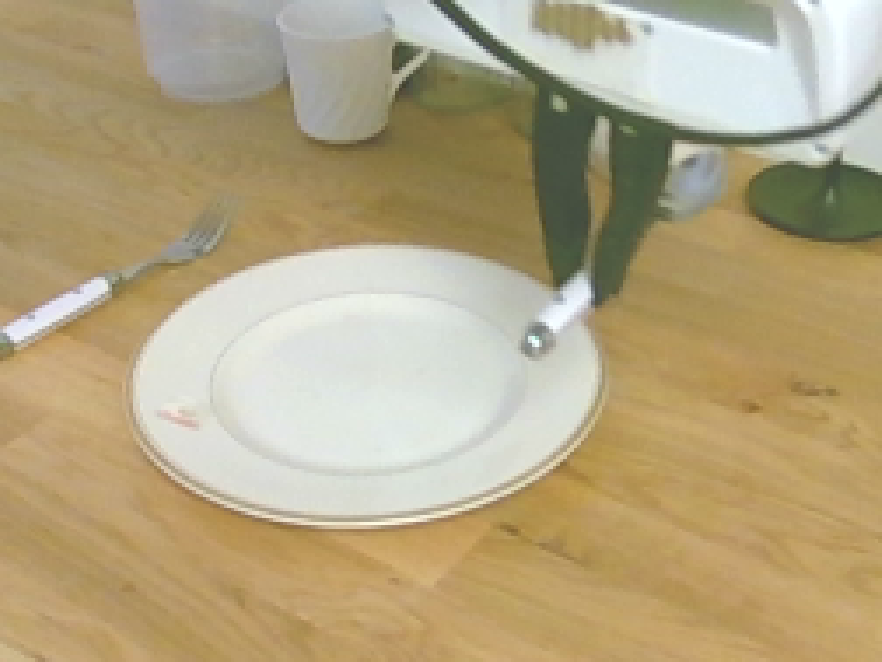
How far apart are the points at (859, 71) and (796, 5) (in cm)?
3.6
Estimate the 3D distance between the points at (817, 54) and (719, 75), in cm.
4.0
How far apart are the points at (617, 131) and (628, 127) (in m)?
0.005
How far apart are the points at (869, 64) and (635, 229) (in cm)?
12.2
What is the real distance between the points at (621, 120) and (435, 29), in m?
0.085
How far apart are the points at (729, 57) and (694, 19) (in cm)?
1.8
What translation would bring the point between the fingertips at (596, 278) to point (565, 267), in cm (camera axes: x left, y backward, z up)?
1.4, 0.8, 0.4
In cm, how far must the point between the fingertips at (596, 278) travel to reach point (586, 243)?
1.8
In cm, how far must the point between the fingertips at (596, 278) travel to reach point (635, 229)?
3.5
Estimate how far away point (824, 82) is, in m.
0.472
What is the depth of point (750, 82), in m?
0.491
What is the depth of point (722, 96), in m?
0.500
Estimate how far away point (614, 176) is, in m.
0.556
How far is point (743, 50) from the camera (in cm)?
48.5
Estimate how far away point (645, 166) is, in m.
0.547
